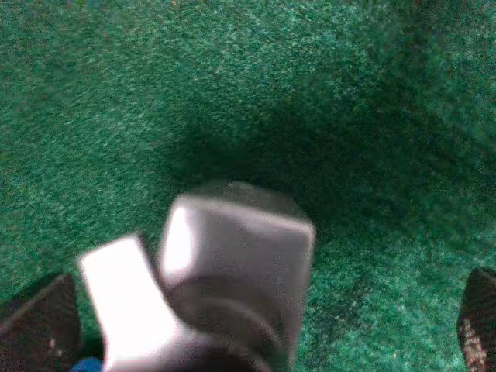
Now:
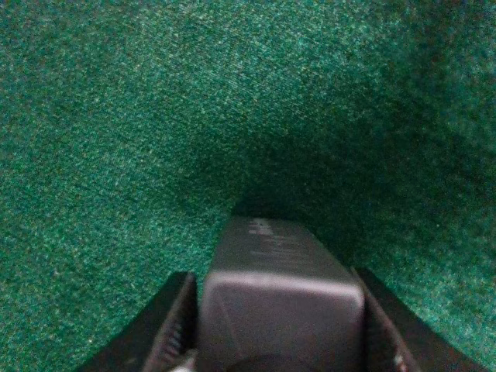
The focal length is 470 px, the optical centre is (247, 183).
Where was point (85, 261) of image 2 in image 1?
[69, 220]
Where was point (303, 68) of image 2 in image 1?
[294, 43]
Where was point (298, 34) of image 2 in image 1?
[291, 10]
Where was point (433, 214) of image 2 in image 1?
[408, 190]
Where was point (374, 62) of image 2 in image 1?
[362, 42]
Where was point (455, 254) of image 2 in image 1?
[425, 228]
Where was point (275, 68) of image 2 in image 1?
[267, 41]
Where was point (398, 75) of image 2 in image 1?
[383, 56]
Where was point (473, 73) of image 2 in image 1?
[453, 58]
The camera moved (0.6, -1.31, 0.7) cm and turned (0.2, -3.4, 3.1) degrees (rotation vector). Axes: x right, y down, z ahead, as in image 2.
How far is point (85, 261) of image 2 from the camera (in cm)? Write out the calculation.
Same point in image 1: (69, 220)
Lens distortion: small
Without the rotation = (69, 220) rotated by (-0.2, 3.4, -3.1) degrees = (102, 230)
Parallax in y = 230 - 261 = -31 px
Pixels from centre = 230 - 183 = 47 px
Depth = (focal length × move down - pixels from centre × move ahead) / parallax = (470 × (-1.31) - 47 × 0.7) / (-31) = (-615.7 - 32.9) / (-31) = -648.6 / (-31) = 20.9 cm
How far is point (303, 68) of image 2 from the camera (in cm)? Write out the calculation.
Same point in image 1: (294, 43)
Lens distortion: small
Without the rotation = (294, 43) rotated by (-0.2, 3.4, -3.1) degrees = (315, 41)
Parallax in y = 41 - 68 = -27 px
Pixels from centre = 41 - 183 = -142 px
Depth = (focal length × move down - pixels from centre × move ahead) / parallax = (470 × (-1.31) - (-142) × 0.7) / (-27) = (-615.7 - (-99.4)) / (-27) = -516.3 / (-27) = 19.1 cm
